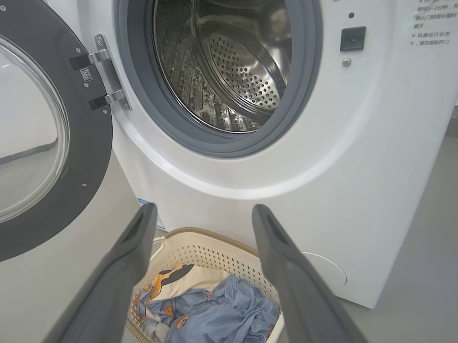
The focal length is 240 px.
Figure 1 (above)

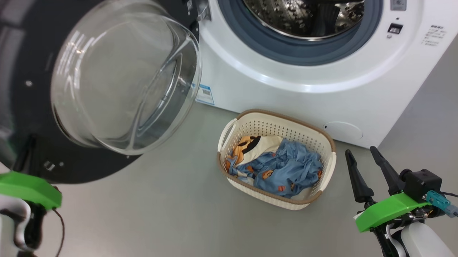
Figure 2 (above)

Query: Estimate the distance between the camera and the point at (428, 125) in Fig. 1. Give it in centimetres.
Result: 27
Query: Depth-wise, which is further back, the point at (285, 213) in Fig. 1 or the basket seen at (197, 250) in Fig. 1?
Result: basket seen at (197, 250) in Fig. 1
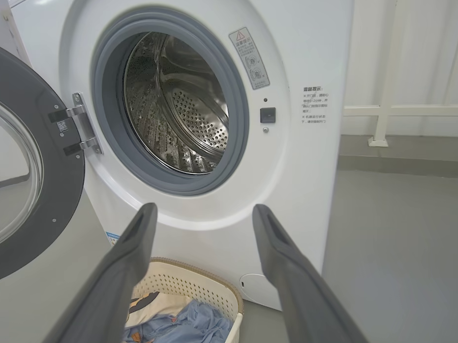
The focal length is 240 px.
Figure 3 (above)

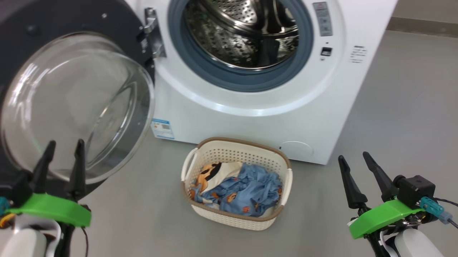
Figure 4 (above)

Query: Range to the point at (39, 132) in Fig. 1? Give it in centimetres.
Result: 39
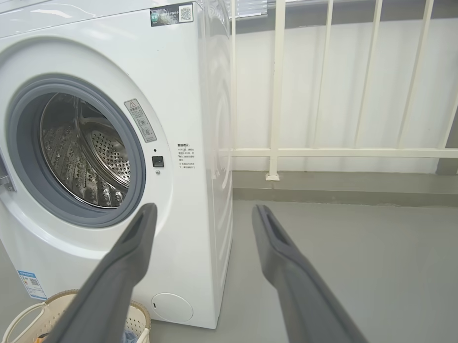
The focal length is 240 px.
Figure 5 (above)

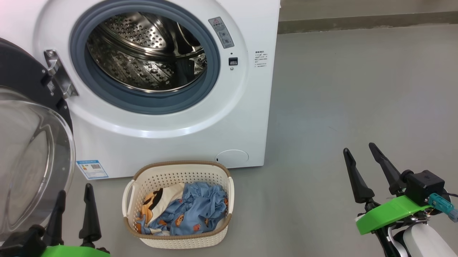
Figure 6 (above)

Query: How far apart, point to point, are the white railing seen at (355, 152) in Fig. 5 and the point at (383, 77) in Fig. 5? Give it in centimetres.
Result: 35
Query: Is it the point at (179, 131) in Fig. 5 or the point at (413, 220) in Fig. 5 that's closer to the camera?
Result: point at (179, 131) in Fig. 5
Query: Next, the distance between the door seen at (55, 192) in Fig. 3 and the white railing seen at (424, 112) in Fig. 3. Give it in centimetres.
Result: 133
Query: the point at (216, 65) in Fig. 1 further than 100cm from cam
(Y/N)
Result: N
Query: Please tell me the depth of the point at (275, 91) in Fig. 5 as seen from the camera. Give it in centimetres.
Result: 121
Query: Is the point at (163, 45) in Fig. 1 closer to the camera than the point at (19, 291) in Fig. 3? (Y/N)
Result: Y
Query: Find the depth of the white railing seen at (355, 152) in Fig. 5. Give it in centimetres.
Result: 129
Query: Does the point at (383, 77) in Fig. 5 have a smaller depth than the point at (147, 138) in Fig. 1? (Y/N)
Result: N
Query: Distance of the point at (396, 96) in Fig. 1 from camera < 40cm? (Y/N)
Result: Y
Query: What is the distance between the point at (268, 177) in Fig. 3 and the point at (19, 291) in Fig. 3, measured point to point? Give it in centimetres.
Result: 86
